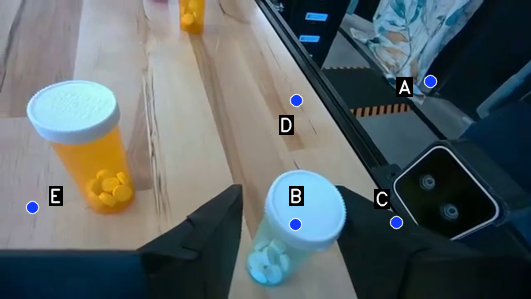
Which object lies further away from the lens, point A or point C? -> point A
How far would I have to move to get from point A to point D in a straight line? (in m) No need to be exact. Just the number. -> 2.21
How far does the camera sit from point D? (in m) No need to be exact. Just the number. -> 0.22
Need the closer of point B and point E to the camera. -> point B
